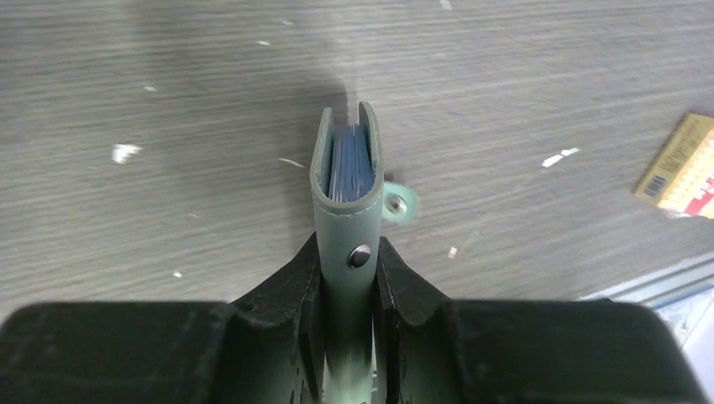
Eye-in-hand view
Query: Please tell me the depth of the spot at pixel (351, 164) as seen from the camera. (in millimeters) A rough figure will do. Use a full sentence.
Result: As far as I can tell, the spot at pixel (351, 164) is 122 millimeters from the camera.
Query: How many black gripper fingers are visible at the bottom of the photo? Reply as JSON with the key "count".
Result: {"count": 2}
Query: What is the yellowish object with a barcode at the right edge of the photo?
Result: A small cardboard box
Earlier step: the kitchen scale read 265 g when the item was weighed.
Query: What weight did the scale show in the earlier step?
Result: The scale showed 265 g.
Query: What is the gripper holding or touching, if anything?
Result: A grey-green card holder
